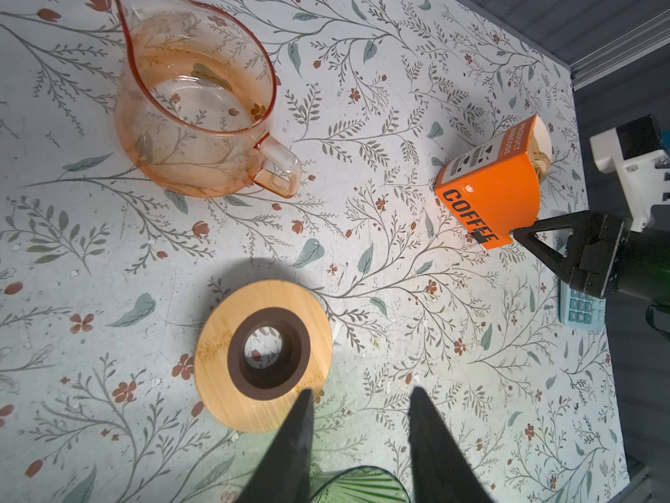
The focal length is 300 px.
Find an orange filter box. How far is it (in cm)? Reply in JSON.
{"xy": [488, 184], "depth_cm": 31.9}
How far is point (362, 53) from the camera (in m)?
0.34
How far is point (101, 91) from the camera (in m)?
0.21
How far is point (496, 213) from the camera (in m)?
0.34
